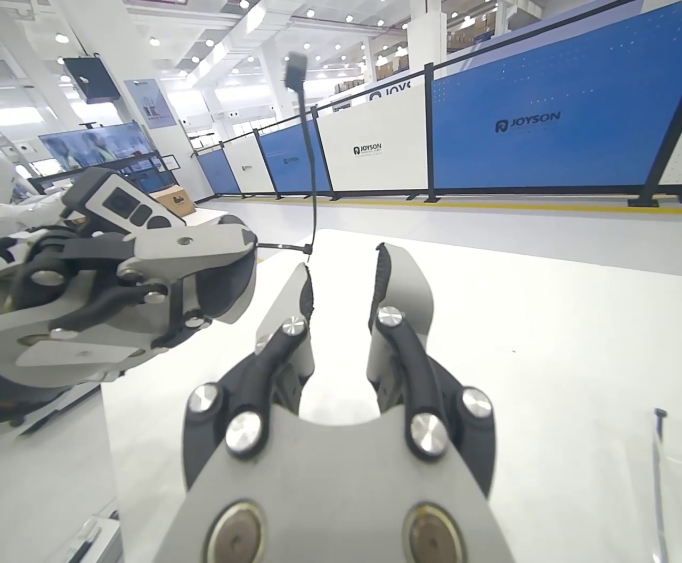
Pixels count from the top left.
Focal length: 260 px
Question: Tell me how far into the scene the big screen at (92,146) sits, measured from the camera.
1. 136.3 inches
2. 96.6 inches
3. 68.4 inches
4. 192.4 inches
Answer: 1

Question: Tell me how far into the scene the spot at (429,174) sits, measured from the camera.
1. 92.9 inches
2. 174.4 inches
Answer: 1

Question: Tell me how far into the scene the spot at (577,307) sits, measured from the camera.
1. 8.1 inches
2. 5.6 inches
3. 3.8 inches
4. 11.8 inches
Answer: 4

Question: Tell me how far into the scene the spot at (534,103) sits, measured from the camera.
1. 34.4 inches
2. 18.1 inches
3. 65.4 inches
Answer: 3

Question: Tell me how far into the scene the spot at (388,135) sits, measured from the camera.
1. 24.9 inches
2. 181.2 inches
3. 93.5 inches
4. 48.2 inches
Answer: 3

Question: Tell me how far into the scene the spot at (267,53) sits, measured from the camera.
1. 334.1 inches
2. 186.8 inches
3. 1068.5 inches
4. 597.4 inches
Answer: 2

